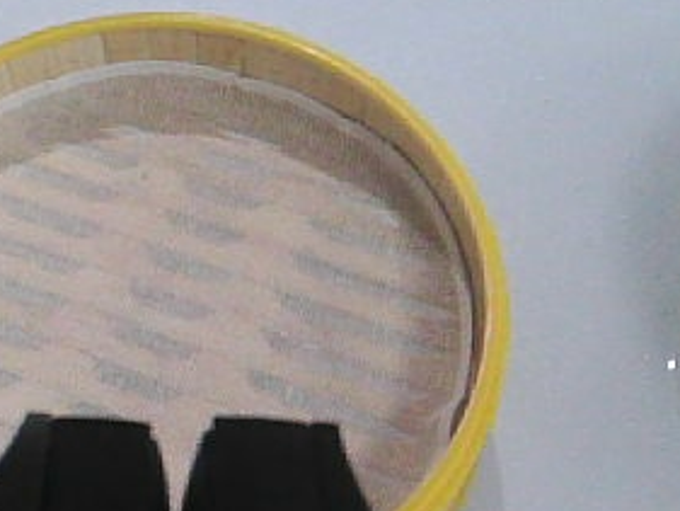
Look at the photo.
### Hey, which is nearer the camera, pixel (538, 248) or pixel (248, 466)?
I'd say pixel (248, 466).

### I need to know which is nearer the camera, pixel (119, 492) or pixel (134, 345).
The closer one is pixel (119, 492).

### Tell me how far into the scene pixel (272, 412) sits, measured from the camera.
I'd say 0.383 m.

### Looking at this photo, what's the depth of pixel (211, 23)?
0.419 m.

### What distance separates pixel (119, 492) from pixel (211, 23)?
I get 0.337 m.

